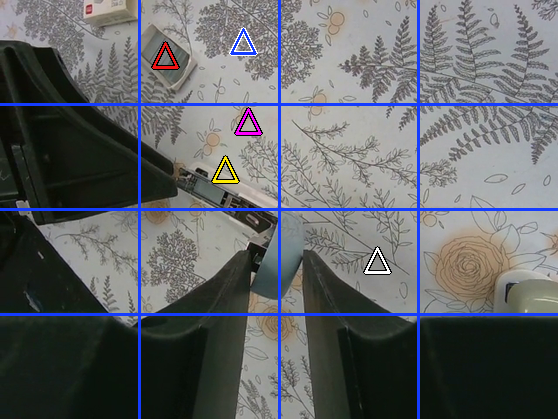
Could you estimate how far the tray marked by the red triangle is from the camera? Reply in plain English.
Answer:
305 millimeters or so.
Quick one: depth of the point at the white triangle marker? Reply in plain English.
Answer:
The point at the white triangle marker sits about 236 millimeters away.
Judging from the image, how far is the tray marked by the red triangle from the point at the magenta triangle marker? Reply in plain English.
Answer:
Close to 107 millimeters.
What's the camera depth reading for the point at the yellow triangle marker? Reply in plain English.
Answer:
The camera is 282 millimeters from the point at the yellow triangle marker.
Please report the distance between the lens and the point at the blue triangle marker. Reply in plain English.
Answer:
Approximately 277 millimeters.
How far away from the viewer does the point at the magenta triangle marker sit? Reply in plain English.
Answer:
It's roughly 275 millimeters from the lens.
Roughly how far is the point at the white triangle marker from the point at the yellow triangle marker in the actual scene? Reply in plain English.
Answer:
139 millimeters or so.
